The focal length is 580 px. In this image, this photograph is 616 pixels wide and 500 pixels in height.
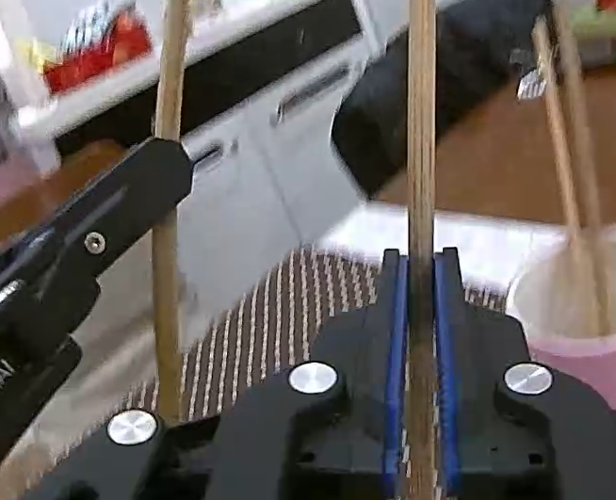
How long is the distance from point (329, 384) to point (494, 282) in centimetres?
36.2

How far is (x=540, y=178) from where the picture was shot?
1.696ft

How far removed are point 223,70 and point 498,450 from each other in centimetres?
126.5

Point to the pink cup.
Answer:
[606, 331]

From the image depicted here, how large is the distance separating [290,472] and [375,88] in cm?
72.4

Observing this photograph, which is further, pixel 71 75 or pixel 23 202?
pixel 71 75

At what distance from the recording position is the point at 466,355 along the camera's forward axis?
0.09 m

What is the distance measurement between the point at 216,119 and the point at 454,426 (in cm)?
124.1

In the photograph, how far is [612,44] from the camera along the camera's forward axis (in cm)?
70.1

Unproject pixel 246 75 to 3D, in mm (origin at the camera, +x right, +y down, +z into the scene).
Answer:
(-148, -391, 1289)

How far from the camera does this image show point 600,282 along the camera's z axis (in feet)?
0.81

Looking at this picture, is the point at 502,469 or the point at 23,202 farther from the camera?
the point at 23,202

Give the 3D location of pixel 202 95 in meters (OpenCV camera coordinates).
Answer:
(-0.238, -0.326, 1.229)

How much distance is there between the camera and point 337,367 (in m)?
0.09

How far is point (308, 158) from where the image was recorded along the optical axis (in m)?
1.43

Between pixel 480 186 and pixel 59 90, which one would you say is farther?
pixel 59 90

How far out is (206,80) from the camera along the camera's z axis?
122.8cm

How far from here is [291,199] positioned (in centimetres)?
142.5
